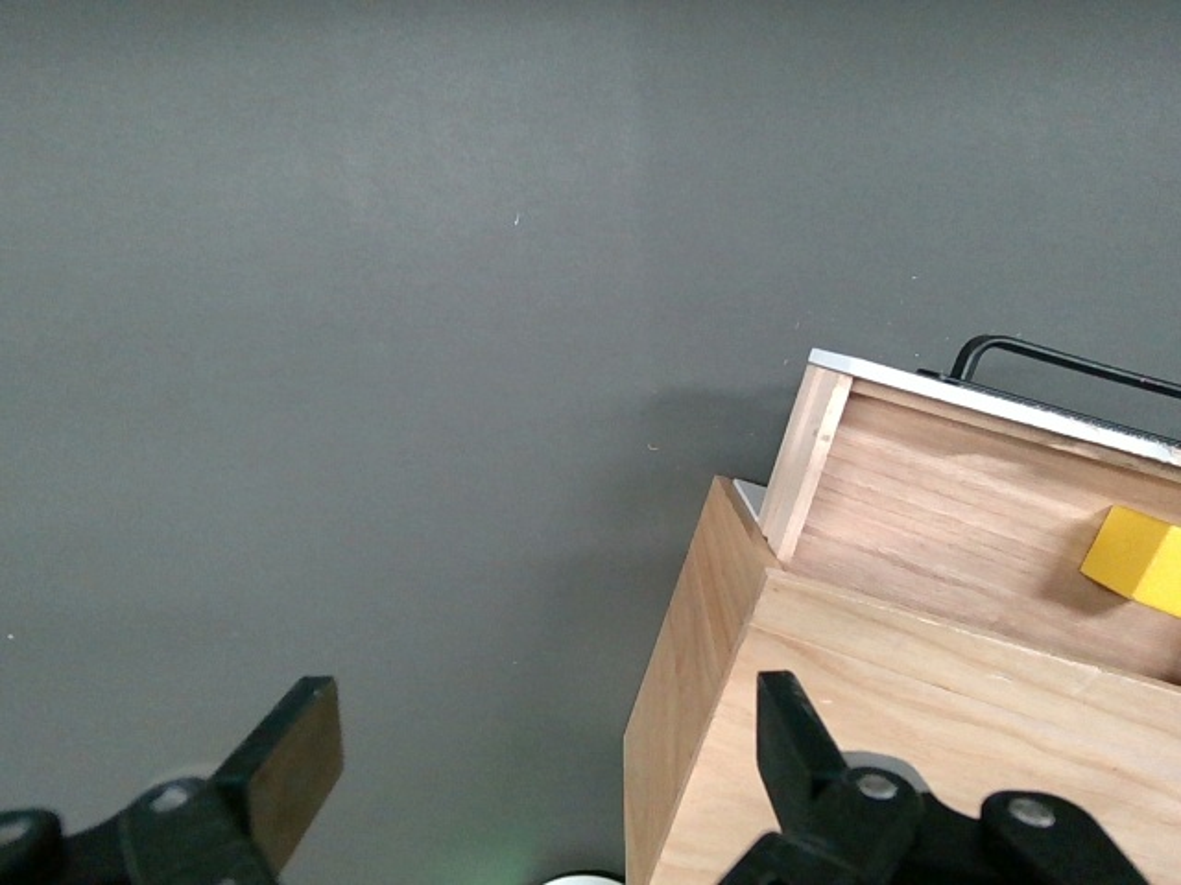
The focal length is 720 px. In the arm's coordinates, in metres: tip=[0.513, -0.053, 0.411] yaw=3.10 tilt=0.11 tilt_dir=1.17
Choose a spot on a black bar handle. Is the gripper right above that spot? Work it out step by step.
Black bar handle: pixel (986, 342)
Going straight down, the gripper lands at: (604, 427)
Offset right in the image ≈ 0.224 m
Offset up in the image ≈ 0.071 m
Image right, in the arm's axes = (cos(yaw), sin(yaw)) = (cos(3.10), sin(3.10)) = (-0.999, 0.042)
Image up, in the arm's axes = (-sin(yaw), cos(yaw)) = (-0.042, -0.999)
Move = offset right * image right + offset up * image up = 0.224 * (-0.999, 0.042) + 0.071 * (-0.042, -0.999) = (-0.227, -0.062) m
New position = tip + move = (0.513, -0.053) + (-0.227, -0.062) = (0.286, -0.115) m
Length of the move = sqrt((-0.227)^2 + (-0.062)^2) = 0.235 m
Lined up (within 0.02 m)? 0.235 >= 0.02, so no
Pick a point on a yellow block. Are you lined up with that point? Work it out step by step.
Yellow block: pixel (1133, 557)
Going straight down, the gripper lands at: (604, 427)
Offset right in the image ≈ 0.311 m
Offset up in the image ≈ -0.052 m
Image right, in the arm's axes = (cos(yaw), sin(yaw)) = (cos(3.10), sin(3.10)) = (-0.999, 0.042)
Image up, in the arm's axes = (-sin(yaw), cos(yaw)) = (-0.042, -0.999)
Move = offset right * image right + offset up * image up = 0.311 * (-0.999, 0.042) + (-0.052) * (-0.042, -0.999) = (-0.309, 0.065) m
New position = tip + move = (0.513, -0.053) + (-0.309, 0.065) = (0.204, 0.012) m
Length of the move = sqrt((-0.309)^2 + 0.065^2) = 0.316 m
Lined up (within 0.02 m)? 0.316 >= 0.02, so no
